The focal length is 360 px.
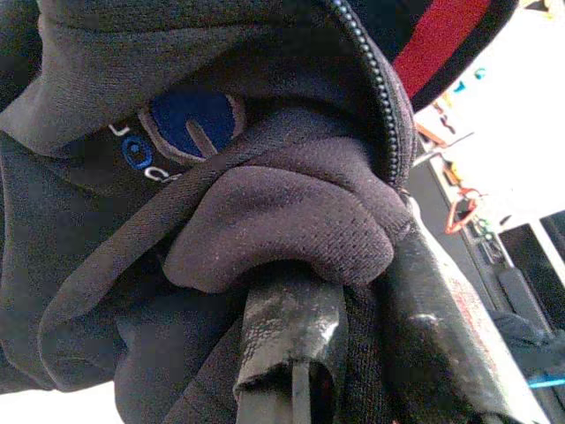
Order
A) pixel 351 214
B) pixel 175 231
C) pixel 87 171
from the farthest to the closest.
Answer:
pixel 87 171 → pixel 175 231 → pixel 351 214

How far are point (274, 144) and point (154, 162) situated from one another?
0.062 m

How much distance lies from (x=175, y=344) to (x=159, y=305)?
0.013 m

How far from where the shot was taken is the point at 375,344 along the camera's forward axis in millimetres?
58

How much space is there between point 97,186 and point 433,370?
11.3 centimetres

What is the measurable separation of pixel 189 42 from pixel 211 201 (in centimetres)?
2.9

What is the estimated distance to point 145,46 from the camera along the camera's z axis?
0.209ft

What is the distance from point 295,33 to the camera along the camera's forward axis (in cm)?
6.3

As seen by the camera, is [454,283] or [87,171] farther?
[87,171]

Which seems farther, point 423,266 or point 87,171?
point 87,171

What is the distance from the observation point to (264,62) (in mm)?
68

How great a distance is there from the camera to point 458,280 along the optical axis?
0.191 feet

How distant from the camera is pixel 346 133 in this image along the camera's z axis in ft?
0.225

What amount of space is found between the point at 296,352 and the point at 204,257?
2.4 cm

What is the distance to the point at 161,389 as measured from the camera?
3.89 inches

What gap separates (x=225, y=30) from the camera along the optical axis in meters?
0.062

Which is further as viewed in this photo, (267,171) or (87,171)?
(87,171)

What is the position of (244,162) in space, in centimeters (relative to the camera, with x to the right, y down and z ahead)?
(-0.7, -0.8, 6.6)

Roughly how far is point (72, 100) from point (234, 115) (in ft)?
0.122

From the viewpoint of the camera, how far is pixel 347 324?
0.056 meters

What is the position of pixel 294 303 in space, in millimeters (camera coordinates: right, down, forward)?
(2, 15, 54)

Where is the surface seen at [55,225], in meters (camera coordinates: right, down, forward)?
(-0.083, 0.007, 0.130)

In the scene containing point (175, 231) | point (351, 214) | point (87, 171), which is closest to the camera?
point (351, 214)
